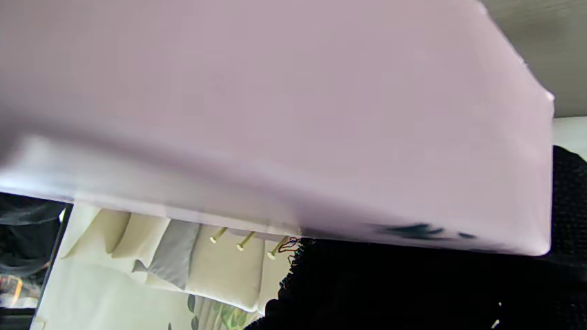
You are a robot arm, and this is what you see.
### Find out if point (531,25) is farther than 0.5 meters from the camera
(Y/N)
N

### Find out if point (371,43) is farther than 0.02 meters from the camera
(Y/N)
Y

### Find out if point (579,232) is farther than 0.041 meters from the camera
(Y/N)
Y

### Find out if point (168,274) is farther than 1 meter from the camera
(Y/N)
N

### Find out if point (94,302) is farther than 1.9 meters from the camera
(Y/N)
N

### Find out if point (151,311) is farther than 1 meter from the camera
(Y/N)
N

### If you stretched a string from point (94,302) straight to point (531,25), how long would it be? Answer in a sentence.
I'd say 0.914 meters.

